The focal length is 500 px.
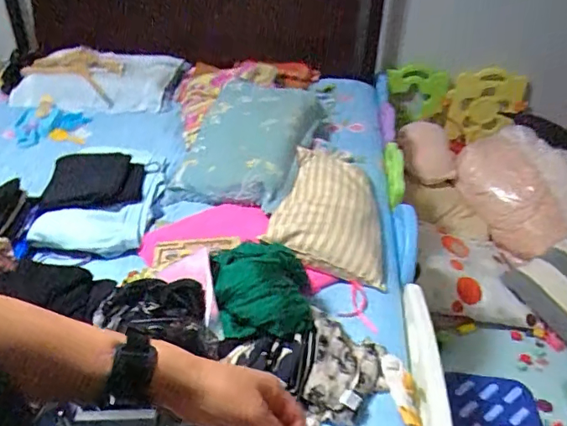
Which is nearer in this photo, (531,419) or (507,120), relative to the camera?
(531,419)

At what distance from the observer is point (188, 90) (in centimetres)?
206.2

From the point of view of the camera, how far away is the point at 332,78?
206.4 centimetres

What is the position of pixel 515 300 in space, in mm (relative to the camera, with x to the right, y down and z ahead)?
(840, 317, 1794)

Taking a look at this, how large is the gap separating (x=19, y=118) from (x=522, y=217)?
6.727 feet

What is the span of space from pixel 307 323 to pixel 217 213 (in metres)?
0.65

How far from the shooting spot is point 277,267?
3.414ft

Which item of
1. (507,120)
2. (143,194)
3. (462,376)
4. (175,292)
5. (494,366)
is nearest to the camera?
(175,292)

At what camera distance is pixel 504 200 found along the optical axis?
2010 mm

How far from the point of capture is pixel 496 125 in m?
2.53

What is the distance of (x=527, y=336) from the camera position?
1.75 meters

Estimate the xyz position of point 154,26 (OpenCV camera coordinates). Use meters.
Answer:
(-0.664, -0.963, 2.556)

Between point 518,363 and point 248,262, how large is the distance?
46.70 inches

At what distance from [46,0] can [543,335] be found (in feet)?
8.09

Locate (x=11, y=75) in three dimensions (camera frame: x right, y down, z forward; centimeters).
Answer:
(-120.6, -60.7, 219.4)

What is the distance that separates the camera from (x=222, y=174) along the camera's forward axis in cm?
155.5

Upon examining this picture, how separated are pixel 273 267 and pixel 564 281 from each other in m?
1.32

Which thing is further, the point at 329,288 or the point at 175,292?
the point at 329,288

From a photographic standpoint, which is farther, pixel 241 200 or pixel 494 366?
pixel 494 366

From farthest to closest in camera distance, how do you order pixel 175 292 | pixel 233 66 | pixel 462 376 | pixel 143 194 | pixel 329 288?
pixel 233 66 → pixel 143 194 → pixel 462 376 → pixel 329 288 → pixel 175 292

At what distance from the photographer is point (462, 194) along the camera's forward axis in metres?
2.05

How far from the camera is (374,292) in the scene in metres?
1.22

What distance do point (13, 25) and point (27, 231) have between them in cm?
147.1
